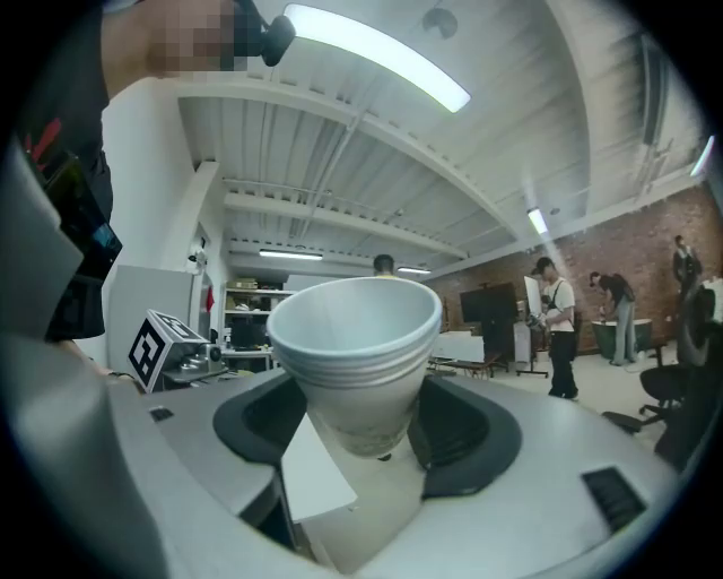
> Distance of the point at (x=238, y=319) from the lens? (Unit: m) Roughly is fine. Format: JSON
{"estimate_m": 3.2}
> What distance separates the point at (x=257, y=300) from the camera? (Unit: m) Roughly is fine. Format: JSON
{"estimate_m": 3.7}
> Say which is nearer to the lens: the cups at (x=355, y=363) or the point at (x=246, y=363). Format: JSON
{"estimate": "cups at (x=355, y=363)"}
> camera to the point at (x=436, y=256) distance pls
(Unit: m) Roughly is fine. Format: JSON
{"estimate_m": 4.5}
